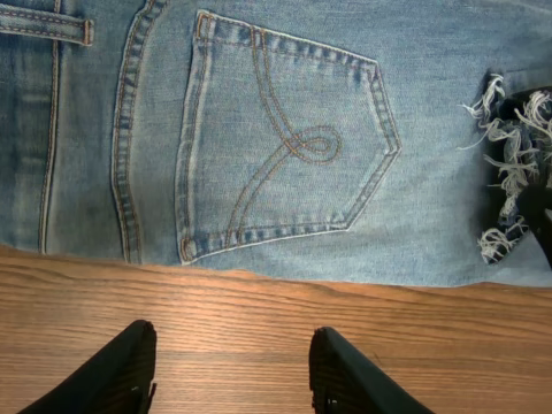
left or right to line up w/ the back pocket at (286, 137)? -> right
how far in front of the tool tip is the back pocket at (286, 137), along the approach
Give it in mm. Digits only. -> 161
